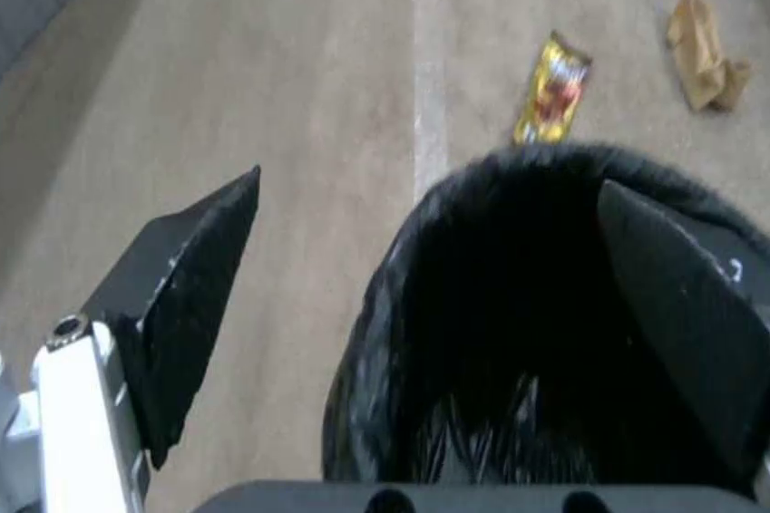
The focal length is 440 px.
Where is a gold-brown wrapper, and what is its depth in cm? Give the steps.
Location: (553, 89)
Edges: (529, 85), (579, 101)
Size in the image = √((579 - 529)² + (101 - 85)²) = 52 px
Real size ≈ 7.9 cm
Depth = focal length × real size / size in the image = 440 × 7.9 / 52 = 66.8 cm
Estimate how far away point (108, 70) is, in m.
0.62
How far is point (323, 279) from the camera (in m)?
0.52
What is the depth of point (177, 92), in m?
0.62
